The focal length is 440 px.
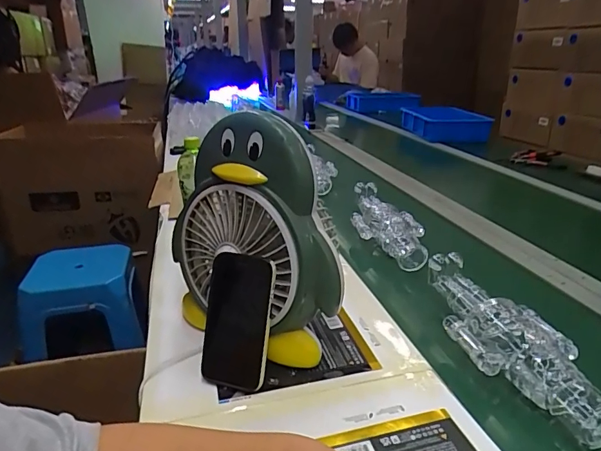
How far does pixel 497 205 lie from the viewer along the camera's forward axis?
1307 mm

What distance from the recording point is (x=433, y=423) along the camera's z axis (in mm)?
451

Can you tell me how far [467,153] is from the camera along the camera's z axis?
5.441ft

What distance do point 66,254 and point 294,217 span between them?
1202mm

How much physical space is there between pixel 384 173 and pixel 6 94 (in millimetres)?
1471

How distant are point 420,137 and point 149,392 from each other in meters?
1.575

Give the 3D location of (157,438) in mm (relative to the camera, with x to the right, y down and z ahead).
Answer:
(-114, 169, 348)

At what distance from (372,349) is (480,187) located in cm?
91.7

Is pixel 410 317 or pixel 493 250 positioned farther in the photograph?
pixel 493 250

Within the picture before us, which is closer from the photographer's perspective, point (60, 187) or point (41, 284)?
point (41, 284)

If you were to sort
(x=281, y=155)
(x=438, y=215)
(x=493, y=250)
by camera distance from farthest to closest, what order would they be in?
(x=438, y=215)
(x=493, y=250)
(x=281, y=155)

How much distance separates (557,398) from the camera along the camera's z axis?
46.1cm

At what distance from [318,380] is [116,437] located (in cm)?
23.1

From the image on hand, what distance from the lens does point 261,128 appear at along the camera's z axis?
1.612 ft

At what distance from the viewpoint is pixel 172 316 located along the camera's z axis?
0.620 meters

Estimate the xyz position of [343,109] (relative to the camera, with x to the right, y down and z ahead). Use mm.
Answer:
(279, -753, 2837)

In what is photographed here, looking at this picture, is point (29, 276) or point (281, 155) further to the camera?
point (29, 276)

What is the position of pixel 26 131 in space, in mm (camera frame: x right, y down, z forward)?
(-1041, -358, 1661)

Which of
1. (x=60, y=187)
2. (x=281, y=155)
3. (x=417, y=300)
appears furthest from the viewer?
(x=60, y=187)

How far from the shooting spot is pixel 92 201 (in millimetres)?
1594

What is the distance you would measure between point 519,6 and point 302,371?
2.219m

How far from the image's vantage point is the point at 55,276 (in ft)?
4.276

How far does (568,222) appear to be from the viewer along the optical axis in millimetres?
1169
